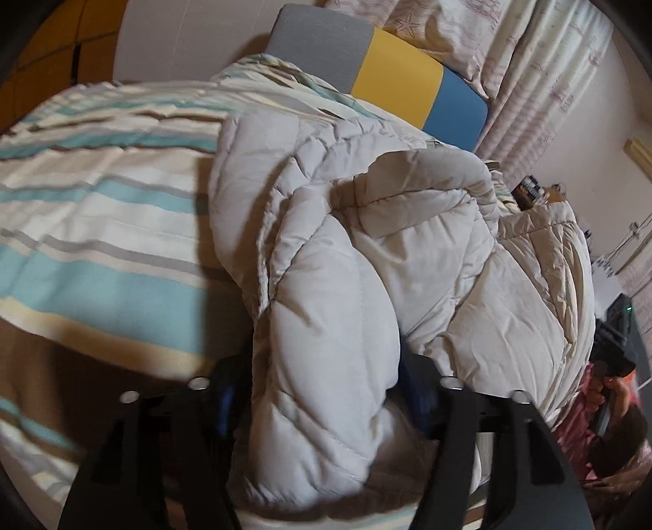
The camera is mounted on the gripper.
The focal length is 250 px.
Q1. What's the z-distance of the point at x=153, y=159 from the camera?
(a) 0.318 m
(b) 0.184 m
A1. (b)

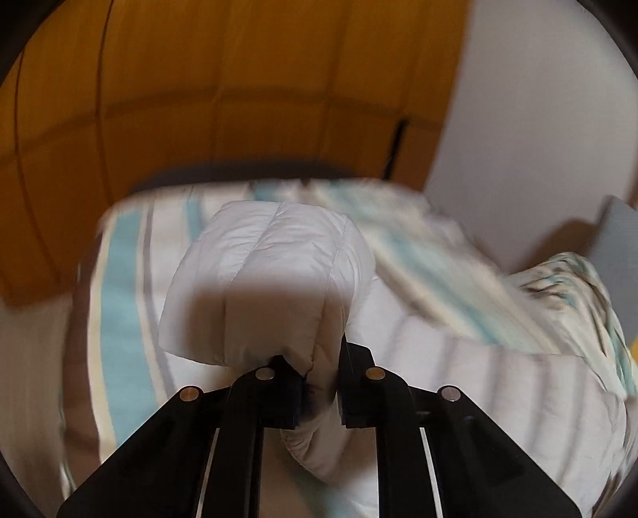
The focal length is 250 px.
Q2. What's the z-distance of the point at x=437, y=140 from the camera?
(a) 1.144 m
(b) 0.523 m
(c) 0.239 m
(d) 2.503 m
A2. (a)

